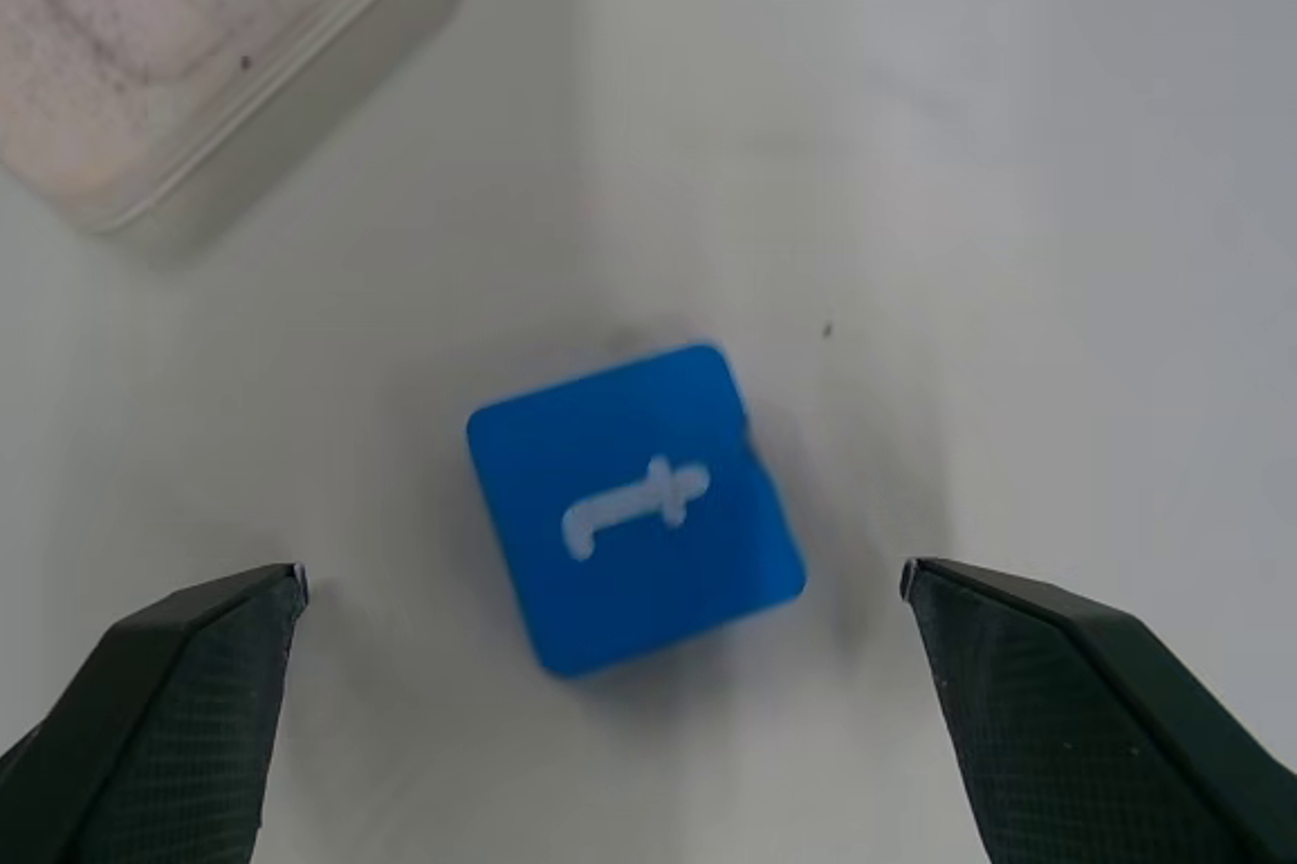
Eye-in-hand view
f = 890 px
(1) Tell me how wide the blue block is.
A: 30 millimetres
B: 14 millimetres
Solution: A
(2) So how far away from us is the blue block in this picture?
A: 59 millimetres
B: 98 millimetres
Solution: B
